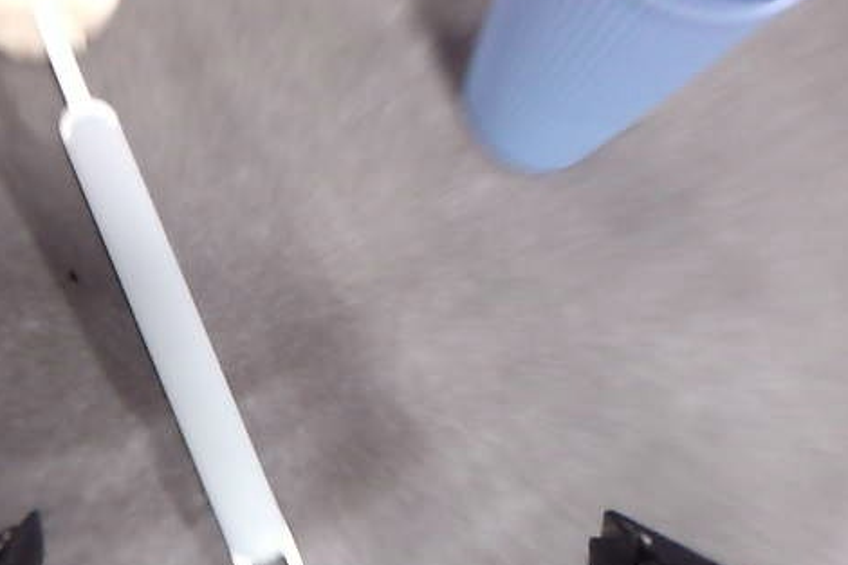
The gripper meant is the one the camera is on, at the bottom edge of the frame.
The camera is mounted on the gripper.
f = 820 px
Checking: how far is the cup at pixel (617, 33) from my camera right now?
~9.2 inches
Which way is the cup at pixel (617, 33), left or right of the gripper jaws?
Right
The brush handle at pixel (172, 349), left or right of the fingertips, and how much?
1.8 inches to the left
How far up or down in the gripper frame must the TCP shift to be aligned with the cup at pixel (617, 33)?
3.2 inches up
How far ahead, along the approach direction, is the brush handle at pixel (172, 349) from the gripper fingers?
~4.8 inches
